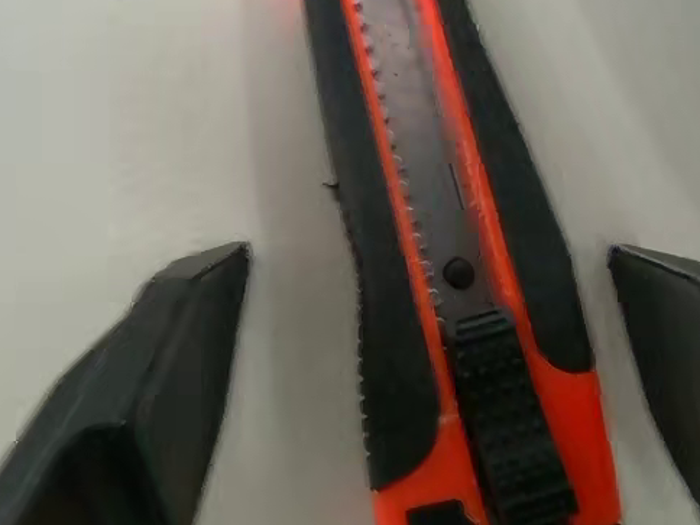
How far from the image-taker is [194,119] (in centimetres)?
10.5

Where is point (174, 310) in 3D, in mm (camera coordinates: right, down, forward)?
(-22, 6, 74)

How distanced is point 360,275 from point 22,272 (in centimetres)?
5.8

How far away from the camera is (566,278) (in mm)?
87

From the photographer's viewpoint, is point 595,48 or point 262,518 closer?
point 262,518

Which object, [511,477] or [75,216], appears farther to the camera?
[75,216]

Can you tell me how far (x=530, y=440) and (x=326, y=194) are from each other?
0.05m

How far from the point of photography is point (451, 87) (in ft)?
0.32

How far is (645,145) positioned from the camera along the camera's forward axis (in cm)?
10.7

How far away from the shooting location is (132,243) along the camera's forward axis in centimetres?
10.1

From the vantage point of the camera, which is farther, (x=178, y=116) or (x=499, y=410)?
(x=178, y=116)

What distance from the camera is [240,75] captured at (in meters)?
0.11

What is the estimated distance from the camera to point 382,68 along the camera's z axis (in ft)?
0.34

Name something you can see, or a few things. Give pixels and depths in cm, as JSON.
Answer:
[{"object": "utility knife", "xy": [430, 233], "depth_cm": 9.2}]

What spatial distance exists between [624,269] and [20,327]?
0.336 feet

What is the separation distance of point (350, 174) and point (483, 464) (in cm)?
4.9

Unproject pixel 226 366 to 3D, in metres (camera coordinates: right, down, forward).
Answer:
(-0.019, 0.016, 0.092)

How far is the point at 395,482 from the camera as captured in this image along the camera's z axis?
81 mm
